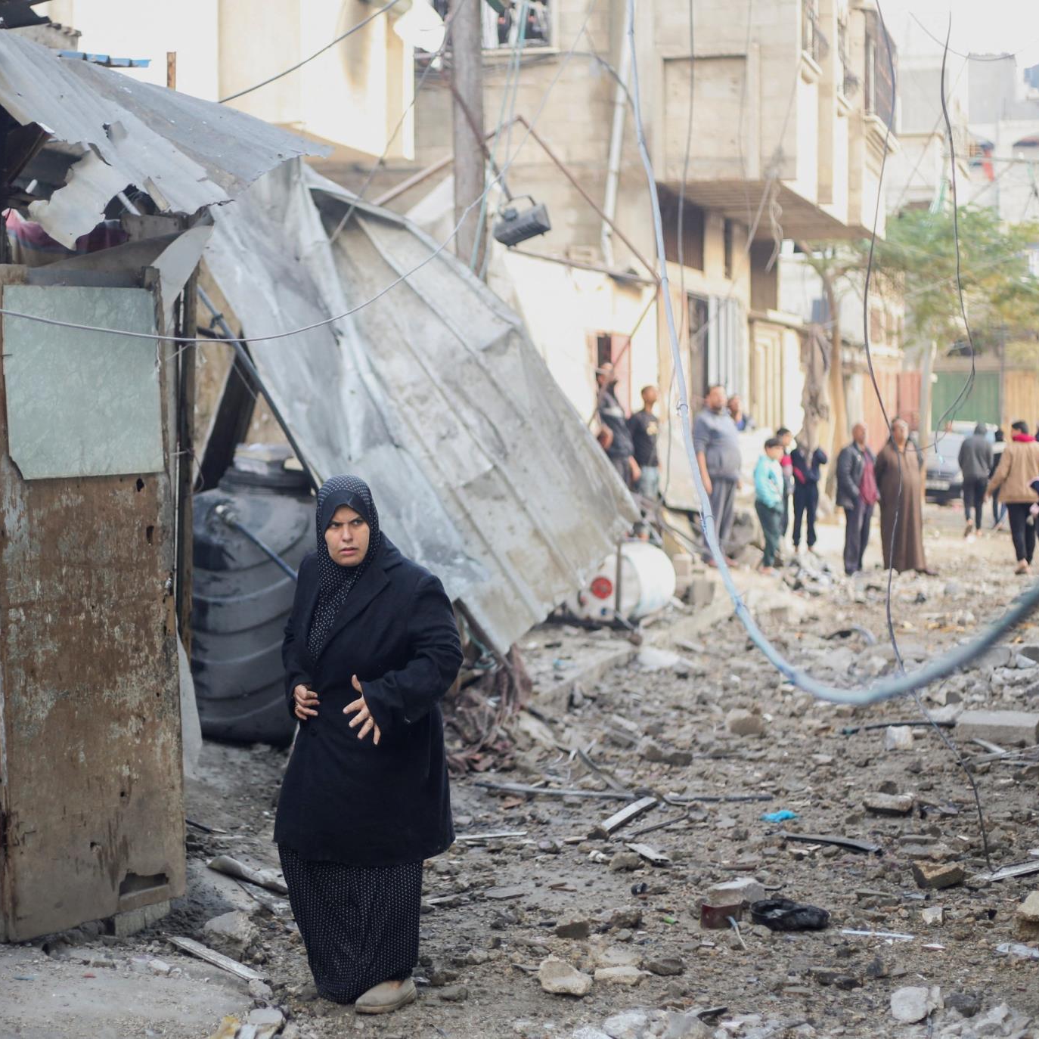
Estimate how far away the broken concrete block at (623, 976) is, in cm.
434.4
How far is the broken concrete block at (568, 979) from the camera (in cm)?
427.7
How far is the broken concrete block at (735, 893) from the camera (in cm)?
501.6
